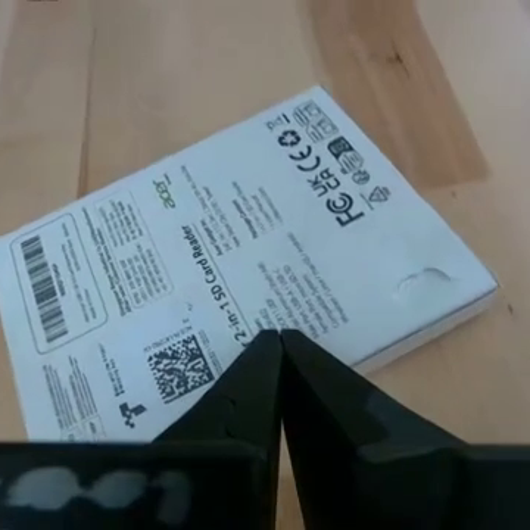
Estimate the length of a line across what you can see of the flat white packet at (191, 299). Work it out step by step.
Real size ≈ 11.0 cm
Opposite edges: (16, 382), (415, 194)
Apparent size = √((415 - 16)² + (382 - 194)²) = 441 px
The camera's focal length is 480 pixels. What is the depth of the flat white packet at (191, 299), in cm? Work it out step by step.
Distance from the camera = focal length · real size / apparent size = 480 · 11.0 / 441 = 12.0 cm
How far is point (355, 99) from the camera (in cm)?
15.2
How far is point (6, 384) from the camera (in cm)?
13.1
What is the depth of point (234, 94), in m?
0.162
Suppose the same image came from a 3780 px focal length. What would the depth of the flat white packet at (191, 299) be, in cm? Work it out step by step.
Distance from the camera = focal length · real size / apparent size = 3780 · 11.0 / 441 = 94.3 cm
